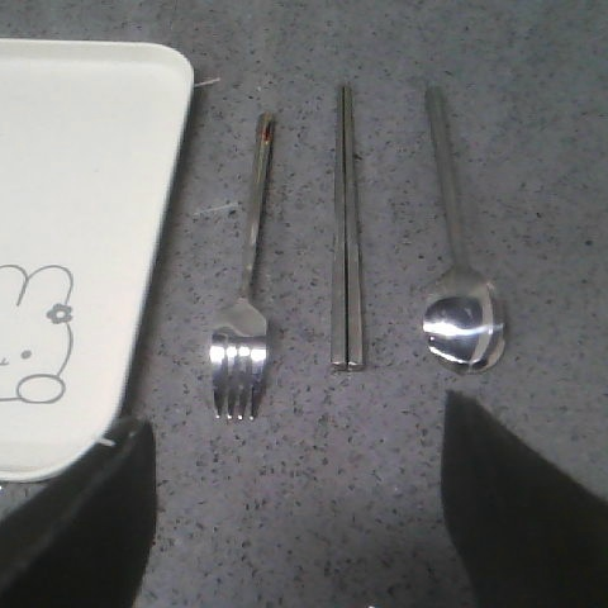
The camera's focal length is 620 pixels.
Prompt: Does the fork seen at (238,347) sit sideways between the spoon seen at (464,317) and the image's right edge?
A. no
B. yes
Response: A

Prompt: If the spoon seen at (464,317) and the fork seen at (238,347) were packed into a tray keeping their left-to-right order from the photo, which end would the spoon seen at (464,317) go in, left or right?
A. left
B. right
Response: B

